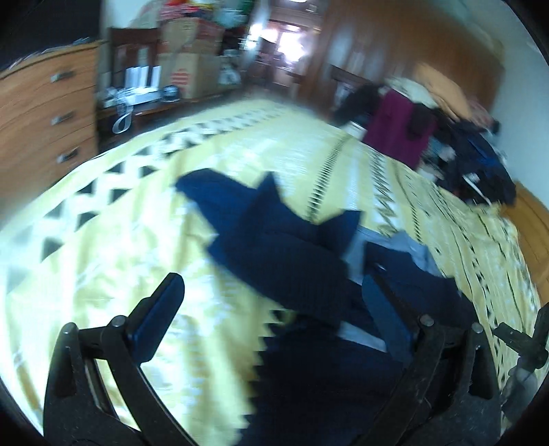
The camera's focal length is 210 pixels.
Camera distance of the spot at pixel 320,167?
That's 0.566 m.

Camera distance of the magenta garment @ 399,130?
That's 1.131 m.

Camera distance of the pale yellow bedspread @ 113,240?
That's 0.211 m.

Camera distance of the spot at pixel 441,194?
That's 0.981 m.

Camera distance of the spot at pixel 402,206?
That's 0.584 m.

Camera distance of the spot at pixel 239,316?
That's 0.209 m.

